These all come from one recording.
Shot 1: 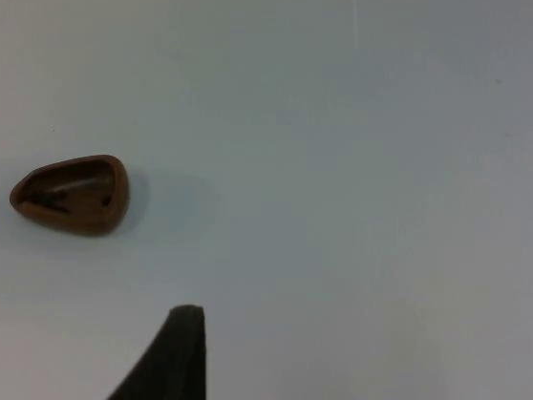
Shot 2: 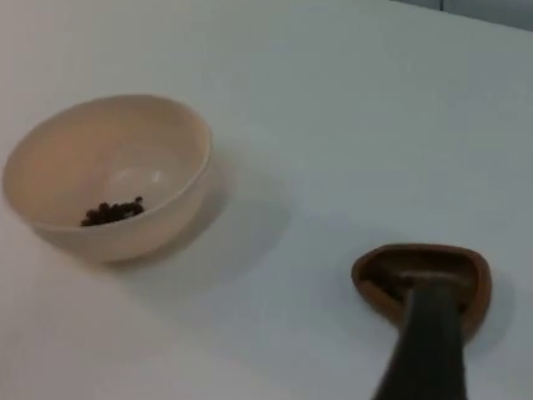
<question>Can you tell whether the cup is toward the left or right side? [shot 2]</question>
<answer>Right.</answer>
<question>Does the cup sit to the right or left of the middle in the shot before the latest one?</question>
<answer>Left.</answer>
